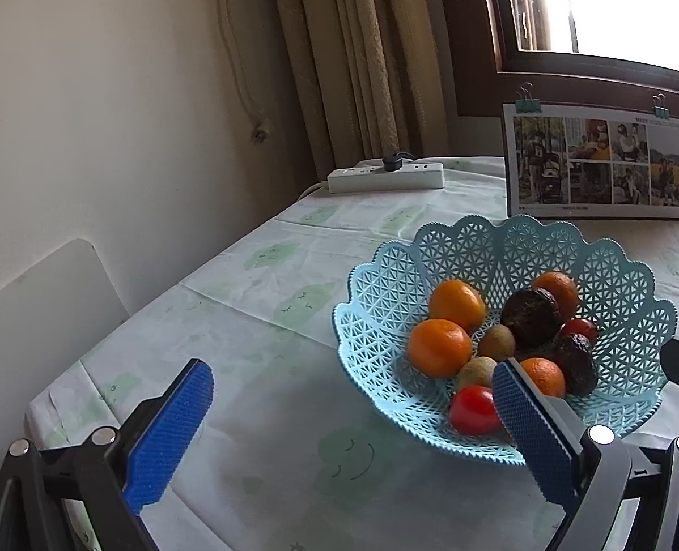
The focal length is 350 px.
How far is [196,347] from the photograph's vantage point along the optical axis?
28.4cm

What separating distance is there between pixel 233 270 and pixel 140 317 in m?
0.12

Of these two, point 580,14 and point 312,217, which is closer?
point 312,217

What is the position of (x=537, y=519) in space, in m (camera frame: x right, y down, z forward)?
(0.096, 0.122, 0.120)

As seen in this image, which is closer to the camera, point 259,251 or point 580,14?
point 259,251

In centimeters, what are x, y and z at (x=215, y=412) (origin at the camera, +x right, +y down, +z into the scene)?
(-8.8, 9.6, 22.0)

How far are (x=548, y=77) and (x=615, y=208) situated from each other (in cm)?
49.6

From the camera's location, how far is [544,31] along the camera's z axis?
26.98 inches

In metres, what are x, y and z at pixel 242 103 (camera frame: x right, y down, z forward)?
(-0.234, -0.405, 0.733)

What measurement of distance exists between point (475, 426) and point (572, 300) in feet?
0.39

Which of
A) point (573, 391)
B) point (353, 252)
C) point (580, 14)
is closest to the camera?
point (573, 391)

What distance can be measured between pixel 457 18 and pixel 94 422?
999 mm

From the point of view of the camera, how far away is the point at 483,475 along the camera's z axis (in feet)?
0.49

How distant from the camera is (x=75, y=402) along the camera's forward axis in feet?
0.78

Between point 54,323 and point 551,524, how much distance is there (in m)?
0.72

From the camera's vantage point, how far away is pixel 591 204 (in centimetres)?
34.1

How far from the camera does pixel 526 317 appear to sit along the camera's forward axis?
0.20m

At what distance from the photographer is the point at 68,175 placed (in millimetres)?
461

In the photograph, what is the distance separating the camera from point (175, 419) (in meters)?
0.08

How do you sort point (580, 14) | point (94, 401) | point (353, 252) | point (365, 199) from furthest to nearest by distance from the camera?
point (580, 14) → point (365, 199) → point (353, 252) → point (94, 401)

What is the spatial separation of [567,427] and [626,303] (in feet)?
0.60

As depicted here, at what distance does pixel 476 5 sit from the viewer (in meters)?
0.60
